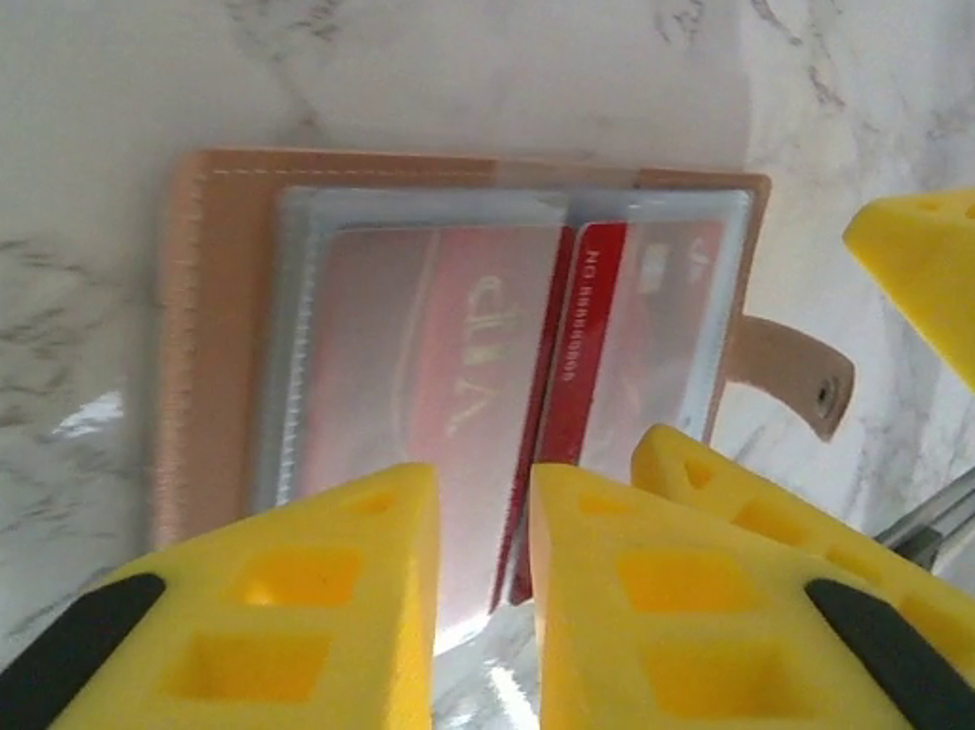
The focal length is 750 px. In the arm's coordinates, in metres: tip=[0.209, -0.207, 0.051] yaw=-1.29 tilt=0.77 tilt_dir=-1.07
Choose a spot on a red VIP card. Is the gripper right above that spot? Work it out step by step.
Red VIP card: pixel (422, 369)
Spot straight below the gripper: (345, 404)
Gap right in the picture ≈ 0.018 m
Gap up in the picture ≈ -0.001 m
Picture right, in the arm's axes = (cos(yaw), sin(yaw)) = (cos(-1.29), sin(-1.29)) = (0.277, -0.961)
Picture up, in the arm's axes = (-sin(yaw), cos(yaw)) = (0.961, 0.277)
Move = gap right · picture right + gap up · picture up = 0.018 · (0.277, -0.961) + (-0.001) · (0.961, 0.277) = (0.004, -0.018) m
Target = tip + move = (0.209, -0.207) + (0.004, -0.018) = (0.213, -0.225) m
Length of the move = √(0.004² + (-0.018)²) = 0.018 m
Lined up (within 0.02 m)? 0.018 < 0.02, so yes
